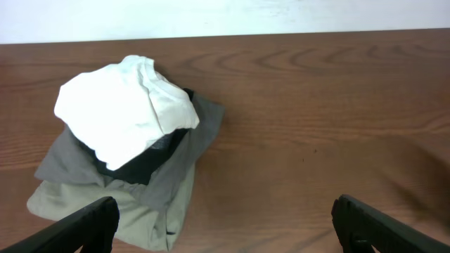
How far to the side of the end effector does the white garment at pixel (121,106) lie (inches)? Left by 7 in.
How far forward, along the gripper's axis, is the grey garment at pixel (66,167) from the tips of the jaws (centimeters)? Around 26 cm.
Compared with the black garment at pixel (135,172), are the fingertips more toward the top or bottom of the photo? Bottom.
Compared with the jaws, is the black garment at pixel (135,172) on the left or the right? Left.
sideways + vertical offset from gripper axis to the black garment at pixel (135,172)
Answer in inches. Left by 6 in and down by 7 in.
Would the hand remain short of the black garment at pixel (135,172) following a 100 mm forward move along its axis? Yes.
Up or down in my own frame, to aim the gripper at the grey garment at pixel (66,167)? Down.
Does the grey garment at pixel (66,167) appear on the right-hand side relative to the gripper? No.
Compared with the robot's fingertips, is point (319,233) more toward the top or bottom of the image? Bottom.
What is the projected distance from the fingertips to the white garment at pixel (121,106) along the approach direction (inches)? Around 11 in.
